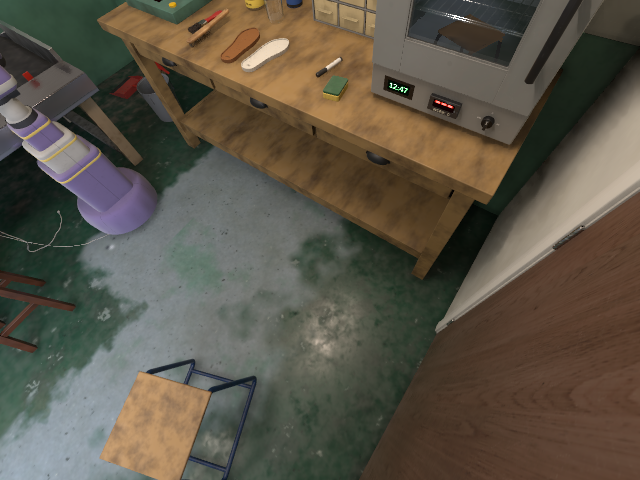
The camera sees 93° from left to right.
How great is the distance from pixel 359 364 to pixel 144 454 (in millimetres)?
934

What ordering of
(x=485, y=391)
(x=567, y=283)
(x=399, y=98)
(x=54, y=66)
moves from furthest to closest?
(x=54, y=66) > (x=399, y=98) > (x=485, y=391) > (x=567, y=283)

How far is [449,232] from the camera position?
3.991 feet

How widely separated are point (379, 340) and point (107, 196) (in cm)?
174.5

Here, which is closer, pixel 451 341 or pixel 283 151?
pixel 451 341

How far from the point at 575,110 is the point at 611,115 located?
1.445ft

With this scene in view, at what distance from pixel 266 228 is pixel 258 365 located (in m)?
0.802

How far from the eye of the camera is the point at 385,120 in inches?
41.60

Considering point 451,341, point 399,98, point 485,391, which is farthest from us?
point 451,341

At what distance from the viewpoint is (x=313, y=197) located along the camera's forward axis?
69.50 inches

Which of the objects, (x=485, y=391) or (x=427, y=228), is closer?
(x=485, y=391)

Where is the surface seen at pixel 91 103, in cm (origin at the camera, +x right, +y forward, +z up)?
(-136.8, 182.6, 81.7)

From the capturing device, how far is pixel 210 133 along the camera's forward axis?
1.999 metres

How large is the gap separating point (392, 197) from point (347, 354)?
859 mm

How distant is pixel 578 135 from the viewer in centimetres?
106.0

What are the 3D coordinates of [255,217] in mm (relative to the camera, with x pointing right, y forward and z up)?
(-416, 1966, 145)

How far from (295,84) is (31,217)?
2158mm

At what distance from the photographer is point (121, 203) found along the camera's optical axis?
184.7 cm

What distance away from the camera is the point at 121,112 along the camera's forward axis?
2546 mm

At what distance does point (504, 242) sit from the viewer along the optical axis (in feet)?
3.996

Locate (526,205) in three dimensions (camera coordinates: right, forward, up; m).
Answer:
(0.827, 1.222, 0.138)

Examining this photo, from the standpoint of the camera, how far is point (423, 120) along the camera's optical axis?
1043 mm

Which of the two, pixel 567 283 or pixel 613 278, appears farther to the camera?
pixel 567 283
